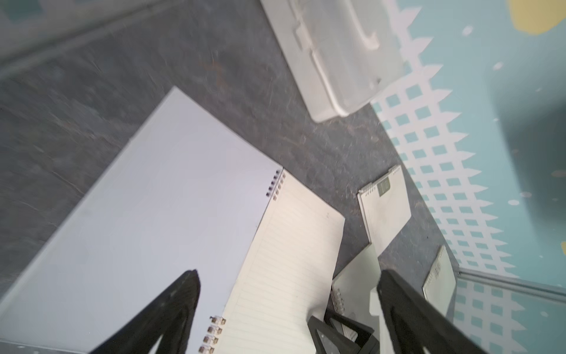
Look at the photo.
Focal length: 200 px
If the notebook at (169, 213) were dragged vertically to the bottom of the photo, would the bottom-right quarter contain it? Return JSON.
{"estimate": "no"}
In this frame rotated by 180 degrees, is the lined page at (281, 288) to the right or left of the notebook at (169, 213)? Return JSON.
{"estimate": "left"}
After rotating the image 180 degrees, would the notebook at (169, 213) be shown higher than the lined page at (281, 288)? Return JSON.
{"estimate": "no"}
